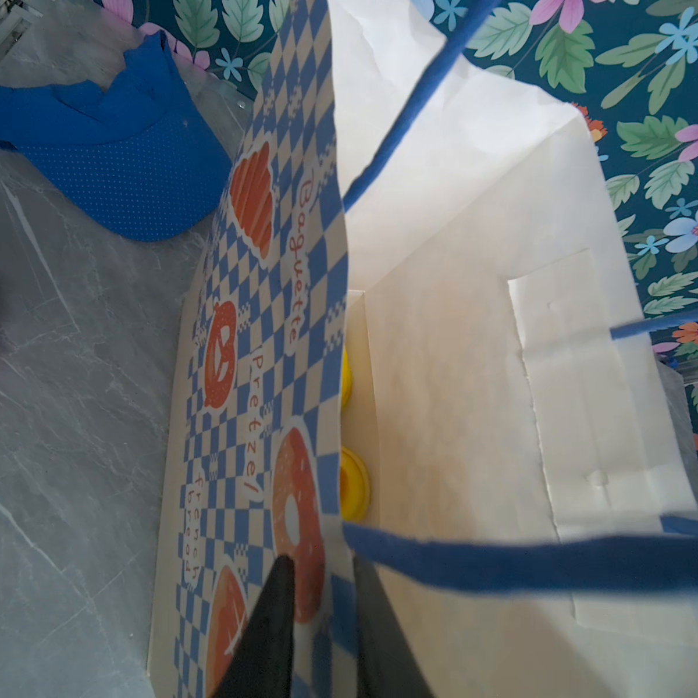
Tell me the along-axis distance from the gripper's tips to the paper bag at (453, 393). Round it. -> approx. 0.13 m
How far must I translate sideways so my jaws align with the paper bag at (453, 393)? Round it. -> right 0.08 m
